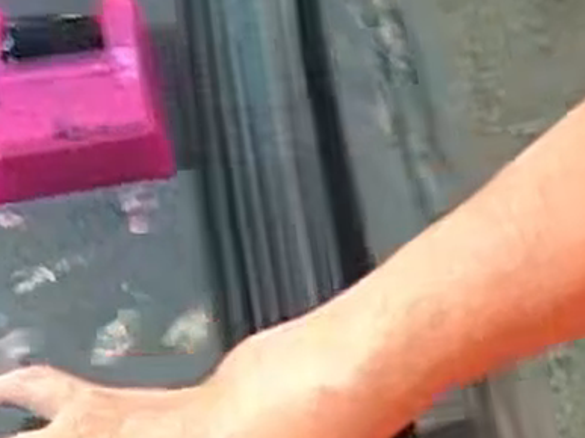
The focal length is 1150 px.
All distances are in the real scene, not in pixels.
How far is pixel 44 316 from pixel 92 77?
130mm

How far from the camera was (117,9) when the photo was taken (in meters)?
0.626

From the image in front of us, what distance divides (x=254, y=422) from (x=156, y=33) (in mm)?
278

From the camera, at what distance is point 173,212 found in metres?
0.593

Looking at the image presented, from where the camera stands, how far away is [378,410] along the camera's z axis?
410 millimetres

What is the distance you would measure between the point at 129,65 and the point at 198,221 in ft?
0.289

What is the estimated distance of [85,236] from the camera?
57.4 cm

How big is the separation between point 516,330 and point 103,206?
0.252 meters

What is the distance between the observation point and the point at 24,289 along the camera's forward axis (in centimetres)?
55.8

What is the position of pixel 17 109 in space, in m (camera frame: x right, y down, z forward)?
(-0.140, -0.056, 0.586)

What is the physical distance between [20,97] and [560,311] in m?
0.309

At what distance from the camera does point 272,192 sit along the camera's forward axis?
2.001 feet

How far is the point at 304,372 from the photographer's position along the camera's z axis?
411mm

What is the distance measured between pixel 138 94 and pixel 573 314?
26.3 cm

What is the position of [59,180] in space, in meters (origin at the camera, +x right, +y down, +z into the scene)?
(-0.118, -0.020, 0.587)

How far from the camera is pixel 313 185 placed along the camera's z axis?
2.018 feet

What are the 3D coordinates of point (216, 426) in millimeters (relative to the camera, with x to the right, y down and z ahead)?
(-27, 75, 414)

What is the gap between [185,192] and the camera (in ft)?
1.953
